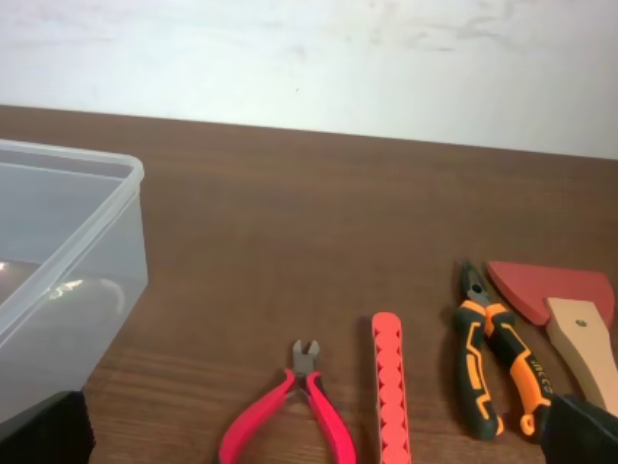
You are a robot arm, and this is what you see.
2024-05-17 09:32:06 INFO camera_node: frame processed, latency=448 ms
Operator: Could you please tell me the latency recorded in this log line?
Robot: 448 ms
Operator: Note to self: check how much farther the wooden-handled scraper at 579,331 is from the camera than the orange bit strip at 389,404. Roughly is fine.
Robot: From the viewpoint, the wooden-handled scraper at 579,331 is farther than the orange bit strip at 389,404 by approximately 58 mm.
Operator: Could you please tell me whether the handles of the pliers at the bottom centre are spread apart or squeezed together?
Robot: The handles are spread apart.
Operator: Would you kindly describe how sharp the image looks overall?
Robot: Slightly soft, but clear enough
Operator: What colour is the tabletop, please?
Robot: Dark brown
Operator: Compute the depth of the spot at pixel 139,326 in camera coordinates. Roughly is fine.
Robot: Looking through the camera, the spot at pixel 139,326 is about 328 mm away.
